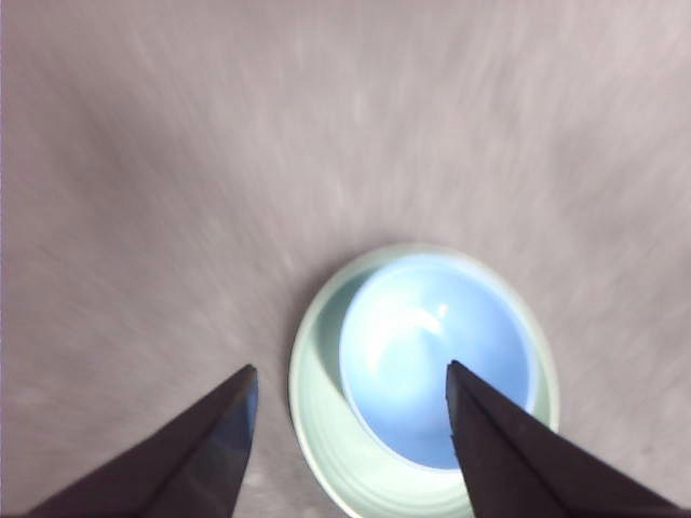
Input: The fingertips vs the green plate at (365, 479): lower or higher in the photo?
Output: higher
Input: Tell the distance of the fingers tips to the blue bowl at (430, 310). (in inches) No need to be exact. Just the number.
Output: 10
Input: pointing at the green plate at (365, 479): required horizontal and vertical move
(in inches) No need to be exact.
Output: 0 to the right and 7 down
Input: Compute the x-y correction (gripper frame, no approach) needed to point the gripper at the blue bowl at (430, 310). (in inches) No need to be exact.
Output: 2 to the right and 4 down
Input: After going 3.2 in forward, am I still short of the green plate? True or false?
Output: true
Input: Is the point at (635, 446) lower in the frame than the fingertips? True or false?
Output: true
